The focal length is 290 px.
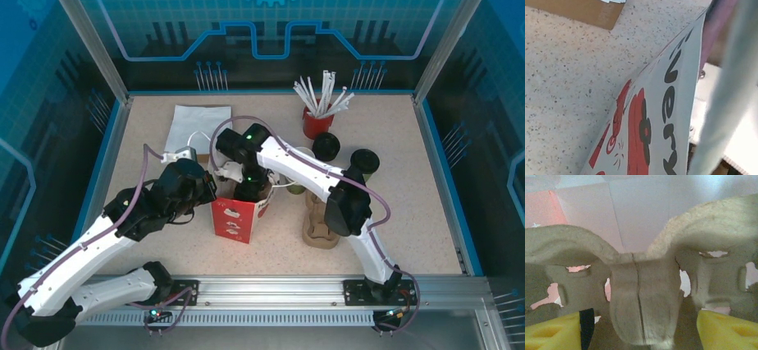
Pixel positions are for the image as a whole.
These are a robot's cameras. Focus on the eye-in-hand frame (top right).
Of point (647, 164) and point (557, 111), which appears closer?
point (647, 164)

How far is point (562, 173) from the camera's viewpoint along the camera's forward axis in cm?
31.8

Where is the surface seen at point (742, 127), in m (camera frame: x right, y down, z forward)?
(0.054, 0.022, 0.150)

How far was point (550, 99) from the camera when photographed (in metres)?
0.341

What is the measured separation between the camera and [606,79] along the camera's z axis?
1.219ft

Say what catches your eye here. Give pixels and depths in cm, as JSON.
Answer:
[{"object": "printed bag wall", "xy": [635, 152], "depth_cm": 15.4}]

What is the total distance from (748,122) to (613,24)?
266 millimetres

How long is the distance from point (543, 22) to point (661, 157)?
0.983 feet

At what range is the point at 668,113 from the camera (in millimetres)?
122

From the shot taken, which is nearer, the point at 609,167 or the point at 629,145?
the point at 629,145

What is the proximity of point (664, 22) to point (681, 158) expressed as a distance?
354 mm

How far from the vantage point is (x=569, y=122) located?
33.9 cm

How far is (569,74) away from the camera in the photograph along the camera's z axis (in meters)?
0.357

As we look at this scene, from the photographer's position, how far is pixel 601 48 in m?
0.383

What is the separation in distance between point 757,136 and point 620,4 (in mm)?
243

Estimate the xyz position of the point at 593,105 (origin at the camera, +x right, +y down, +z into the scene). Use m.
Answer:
(-0.057, 0.022, 0.354)

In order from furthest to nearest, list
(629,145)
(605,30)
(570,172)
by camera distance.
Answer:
(605,30), (570,172), (629,145)

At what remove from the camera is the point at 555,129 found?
33.2cm
